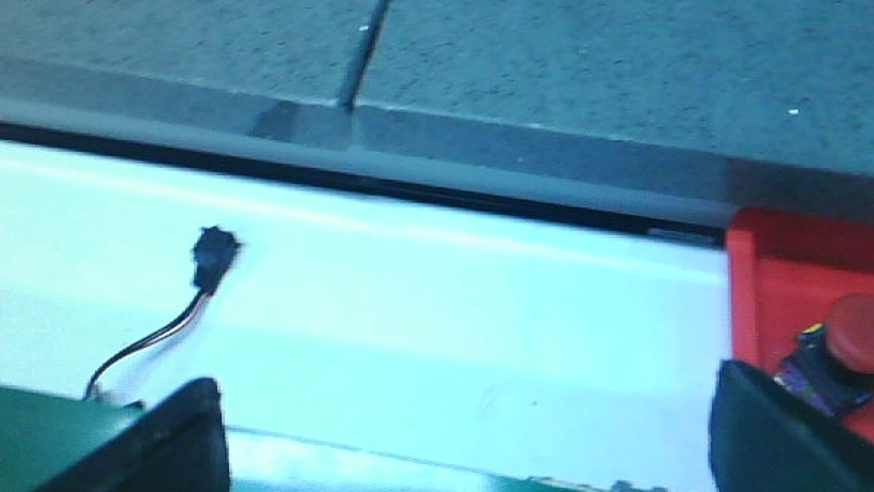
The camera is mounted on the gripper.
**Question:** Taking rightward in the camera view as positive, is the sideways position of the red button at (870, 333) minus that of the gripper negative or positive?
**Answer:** positive

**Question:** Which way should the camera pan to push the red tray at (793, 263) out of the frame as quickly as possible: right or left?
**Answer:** left

